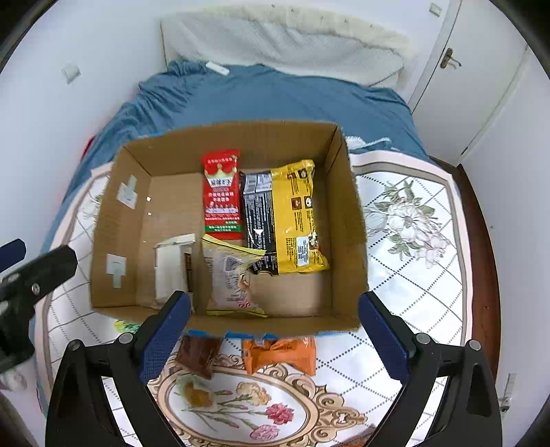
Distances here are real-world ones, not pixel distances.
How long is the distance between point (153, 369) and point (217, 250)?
0.196m

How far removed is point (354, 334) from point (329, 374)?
6.5cm

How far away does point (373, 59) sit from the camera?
77.7 cm

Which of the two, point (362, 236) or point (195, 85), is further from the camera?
point (195, 85)

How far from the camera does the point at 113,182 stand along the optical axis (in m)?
0.238

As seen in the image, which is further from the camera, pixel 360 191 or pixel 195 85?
pixel 195 85

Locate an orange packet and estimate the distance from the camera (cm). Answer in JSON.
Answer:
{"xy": [278, 352], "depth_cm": 23.6}

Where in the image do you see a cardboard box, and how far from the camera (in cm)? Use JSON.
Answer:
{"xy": [113, 220], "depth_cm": 24.4}

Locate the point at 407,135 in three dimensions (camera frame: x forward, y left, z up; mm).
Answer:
(737, -574, 413)

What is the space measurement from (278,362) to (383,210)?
256 mm

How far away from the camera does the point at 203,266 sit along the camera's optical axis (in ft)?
0.965

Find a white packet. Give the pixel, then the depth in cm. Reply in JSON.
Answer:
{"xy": [170, 268], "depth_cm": 26.4}

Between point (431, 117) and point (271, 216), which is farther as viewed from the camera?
point (431, 117)

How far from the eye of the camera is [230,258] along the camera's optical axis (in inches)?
9.69

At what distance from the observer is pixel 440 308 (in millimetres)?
234

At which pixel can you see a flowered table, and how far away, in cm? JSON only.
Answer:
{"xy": [413, 241], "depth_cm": 27.7}

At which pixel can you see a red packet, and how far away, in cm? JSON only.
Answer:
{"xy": [222, 193], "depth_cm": 29.7}

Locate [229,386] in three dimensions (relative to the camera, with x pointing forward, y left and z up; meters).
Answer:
(0.238, 0.065, -0.220)

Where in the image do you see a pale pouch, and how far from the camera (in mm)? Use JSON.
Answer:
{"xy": [229, 275], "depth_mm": 244}

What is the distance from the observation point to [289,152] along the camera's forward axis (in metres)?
0.295

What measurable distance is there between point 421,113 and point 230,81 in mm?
1284

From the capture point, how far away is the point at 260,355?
9.40 inches

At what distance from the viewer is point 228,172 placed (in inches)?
11.44
